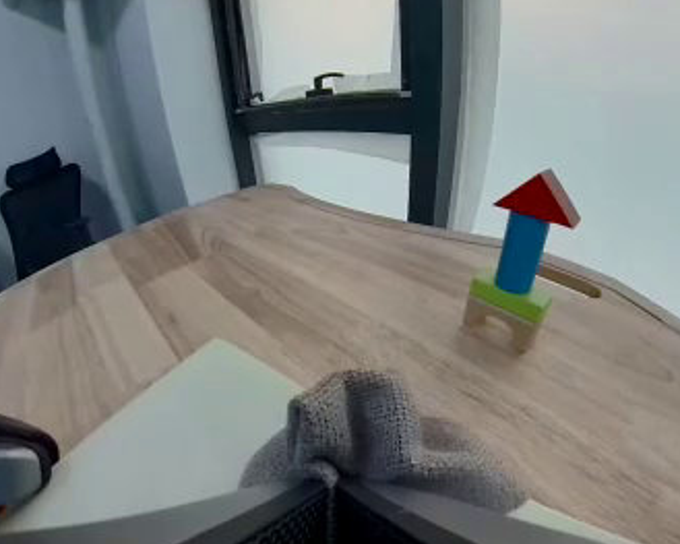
Operator: For the board @ (x=174, y=420) and the cloth @ (x=368, y=420), whose distance to the camera is larger?
Robot: The board.
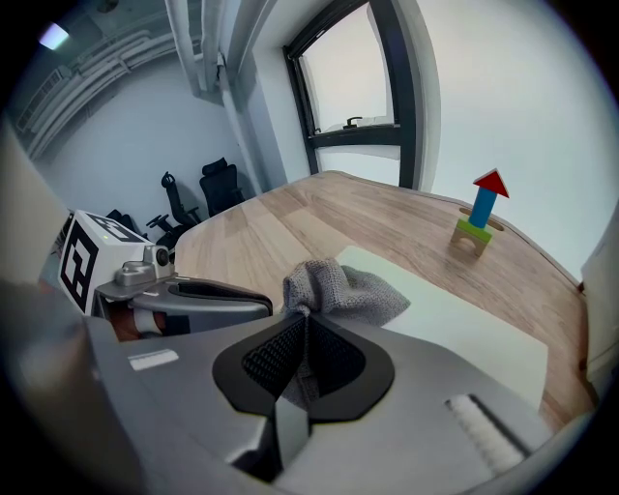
Operator: For the grey cloth @ (x=340, y=290) and the spot at pixel (x=319, y=143), whose distance to the camera is larger?
Robot: The spot at pixel (x=319, y=143).
